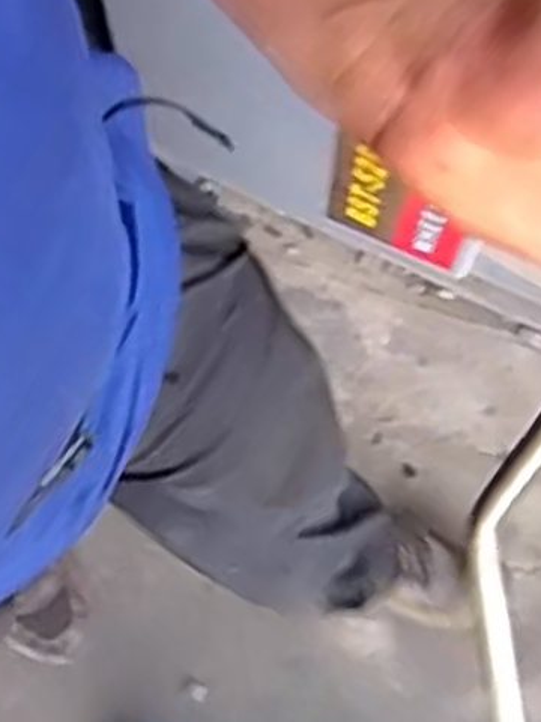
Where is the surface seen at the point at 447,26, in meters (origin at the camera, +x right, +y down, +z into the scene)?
(0.045, -0.086, 0.283)

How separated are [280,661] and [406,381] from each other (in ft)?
1.192

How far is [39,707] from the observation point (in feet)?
4.436

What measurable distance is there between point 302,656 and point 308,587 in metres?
0.219

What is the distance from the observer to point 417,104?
0.297m

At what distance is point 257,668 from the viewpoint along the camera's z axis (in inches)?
53.45

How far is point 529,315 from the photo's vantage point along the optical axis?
4.708 feet

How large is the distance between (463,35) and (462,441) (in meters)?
1.169

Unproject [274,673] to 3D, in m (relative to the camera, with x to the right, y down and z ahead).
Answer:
(0.005, 0.349, 1.354)

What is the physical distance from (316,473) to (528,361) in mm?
630

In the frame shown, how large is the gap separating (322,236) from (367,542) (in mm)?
448

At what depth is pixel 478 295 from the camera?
1.450 m

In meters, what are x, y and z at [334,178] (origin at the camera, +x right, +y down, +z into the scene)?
(0.079, -0.225, 1.382)

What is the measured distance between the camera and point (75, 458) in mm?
496

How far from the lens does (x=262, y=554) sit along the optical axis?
111.9cm

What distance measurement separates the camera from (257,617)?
1.363m

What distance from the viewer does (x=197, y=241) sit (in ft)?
2.238
